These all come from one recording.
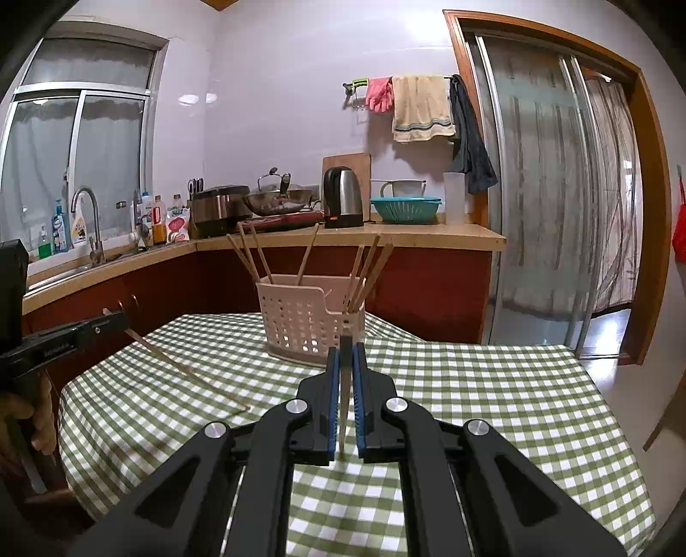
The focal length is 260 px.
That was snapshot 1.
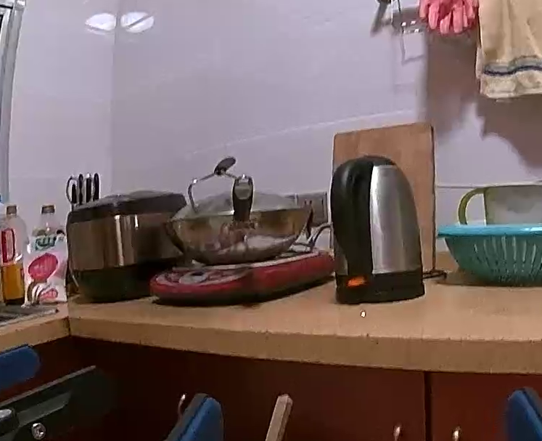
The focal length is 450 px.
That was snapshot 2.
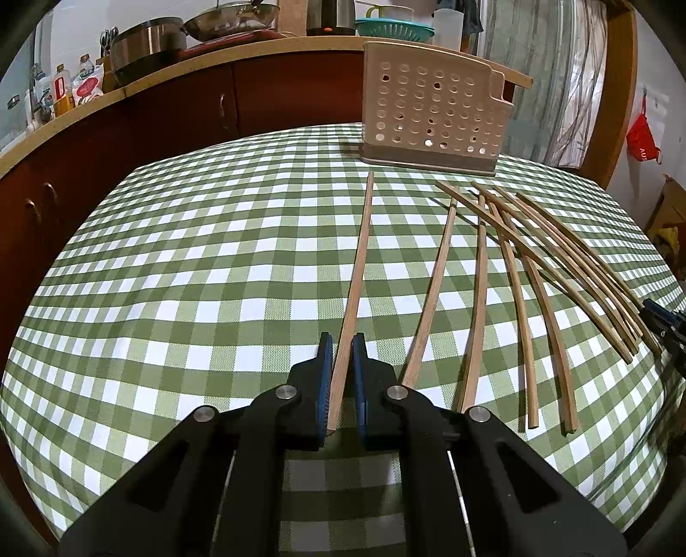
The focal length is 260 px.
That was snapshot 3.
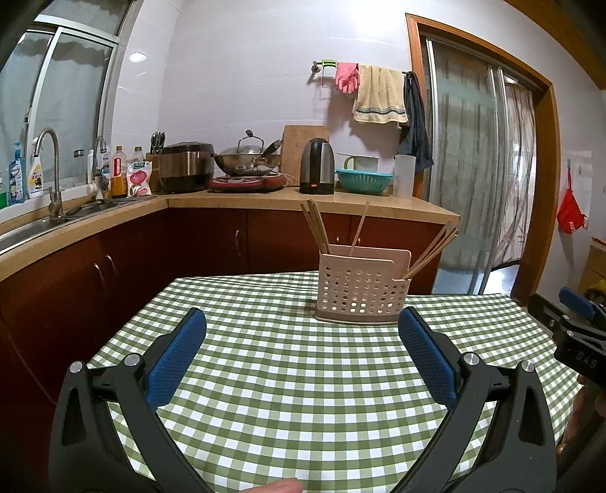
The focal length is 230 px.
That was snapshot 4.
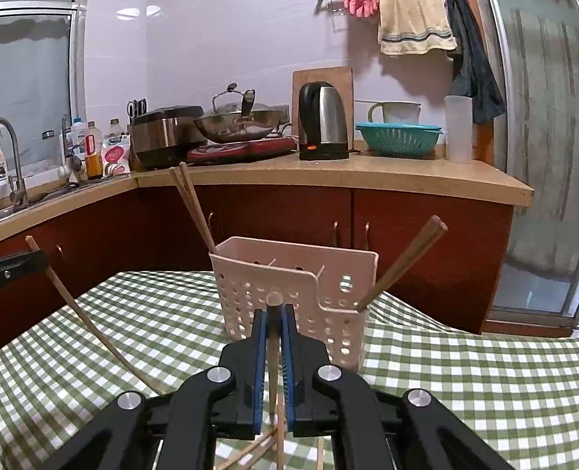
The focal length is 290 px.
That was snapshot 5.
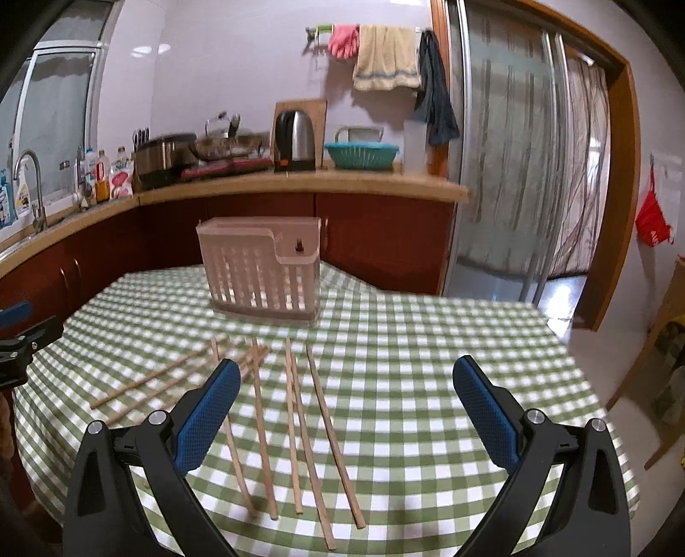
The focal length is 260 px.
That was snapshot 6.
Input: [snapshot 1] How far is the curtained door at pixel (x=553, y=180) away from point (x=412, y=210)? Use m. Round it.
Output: 1.05 m or so.
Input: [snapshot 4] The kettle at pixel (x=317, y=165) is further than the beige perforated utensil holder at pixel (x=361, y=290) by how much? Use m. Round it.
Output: Approximately 0.45 m.
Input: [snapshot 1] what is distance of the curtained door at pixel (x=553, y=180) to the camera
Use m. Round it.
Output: Maybe 1.09 m.
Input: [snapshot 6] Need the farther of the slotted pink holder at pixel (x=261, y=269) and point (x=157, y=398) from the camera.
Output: The slotted pink holder at pixel (x=261, y=269) is farther.
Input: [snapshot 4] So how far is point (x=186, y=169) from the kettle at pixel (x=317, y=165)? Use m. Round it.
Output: ~0.58 m
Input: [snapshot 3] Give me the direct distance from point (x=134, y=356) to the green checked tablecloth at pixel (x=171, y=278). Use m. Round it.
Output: I get 0.06 m.
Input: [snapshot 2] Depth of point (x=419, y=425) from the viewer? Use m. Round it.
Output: Somewhere near 0.47 m.
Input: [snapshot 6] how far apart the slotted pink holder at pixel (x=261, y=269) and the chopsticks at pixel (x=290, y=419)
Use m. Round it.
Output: Just about 0.20 m.
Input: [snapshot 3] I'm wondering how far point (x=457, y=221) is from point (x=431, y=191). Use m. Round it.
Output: Roughly 0.05 m.
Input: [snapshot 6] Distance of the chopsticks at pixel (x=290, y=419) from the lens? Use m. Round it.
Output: Its depth is about 0.24 m.
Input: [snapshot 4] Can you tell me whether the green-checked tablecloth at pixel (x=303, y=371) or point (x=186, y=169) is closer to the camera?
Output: I'd say the green-checked tablecloth at pixel (x=303, y=371).
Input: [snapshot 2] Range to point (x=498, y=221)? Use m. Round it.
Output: That's 0.75 m.
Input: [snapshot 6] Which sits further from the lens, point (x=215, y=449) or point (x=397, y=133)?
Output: Looks like point (x=397, y=133).
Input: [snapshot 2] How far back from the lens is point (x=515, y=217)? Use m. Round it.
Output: About 0.73 m.
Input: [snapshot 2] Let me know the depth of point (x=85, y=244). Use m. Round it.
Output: Its depth is about 0.97 m.
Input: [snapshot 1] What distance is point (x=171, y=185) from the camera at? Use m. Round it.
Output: Roughly 1.32 m.
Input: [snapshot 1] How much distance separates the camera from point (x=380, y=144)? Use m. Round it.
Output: Point (x=380, y=144) sits about 1.16 m away.
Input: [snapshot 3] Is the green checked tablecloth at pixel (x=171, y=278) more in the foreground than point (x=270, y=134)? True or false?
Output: True
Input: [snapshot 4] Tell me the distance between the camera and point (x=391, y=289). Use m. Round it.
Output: The depth is 0.42 m.
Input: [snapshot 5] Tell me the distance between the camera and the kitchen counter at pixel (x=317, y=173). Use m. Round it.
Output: Approximately 0.63 m.
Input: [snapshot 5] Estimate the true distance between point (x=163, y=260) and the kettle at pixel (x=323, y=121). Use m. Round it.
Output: Best guess: 0.71 m.
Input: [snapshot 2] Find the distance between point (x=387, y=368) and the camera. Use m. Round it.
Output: 0.49 m.
